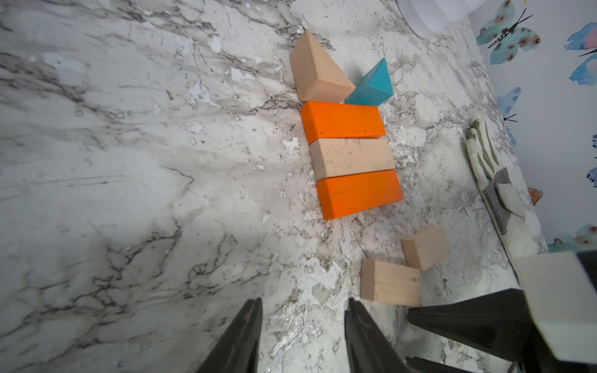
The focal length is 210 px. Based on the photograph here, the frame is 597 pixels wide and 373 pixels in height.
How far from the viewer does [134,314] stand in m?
0.10

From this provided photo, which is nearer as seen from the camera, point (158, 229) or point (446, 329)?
point (158, 229)

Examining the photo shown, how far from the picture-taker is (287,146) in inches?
6.34

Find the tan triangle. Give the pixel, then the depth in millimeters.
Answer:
(317,69), 156 millimeters

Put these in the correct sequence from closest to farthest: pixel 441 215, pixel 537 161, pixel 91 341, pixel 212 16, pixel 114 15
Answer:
pixel 91 341 → pixel 114 15 → pixel 212 16 → pixel 441 215 → pixel 537 161

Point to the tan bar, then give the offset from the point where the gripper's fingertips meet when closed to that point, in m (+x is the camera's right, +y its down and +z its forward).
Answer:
[352,157], offset (0.043, -0.074, 0.080)

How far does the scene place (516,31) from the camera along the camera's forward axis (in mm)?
537

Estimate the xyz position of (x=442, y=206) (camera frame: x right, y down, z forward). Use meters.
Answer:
(0.180, 0.021, 0.264)

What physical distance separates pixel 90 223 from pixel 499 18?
2.943 feet

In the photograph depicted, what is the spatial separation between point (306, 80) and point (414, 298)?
0.19 m

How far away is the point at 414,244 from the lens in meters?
0.19

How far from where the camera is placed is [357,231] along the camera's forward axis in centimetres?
17.9

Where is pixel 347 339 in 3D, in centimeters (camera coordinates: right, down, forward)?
(2.1, 6.2, 9.1)

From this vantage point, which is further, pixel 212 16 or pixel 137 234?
pixel 212 16

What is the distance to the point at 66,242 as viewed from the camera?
9.0 cm

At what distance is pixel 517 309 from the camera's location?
13.7 cm

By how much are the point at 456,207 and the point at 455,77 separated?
0.27 meters

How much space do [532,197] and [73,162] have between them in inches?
31.80

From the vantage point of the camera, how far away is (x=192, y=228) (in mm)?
116
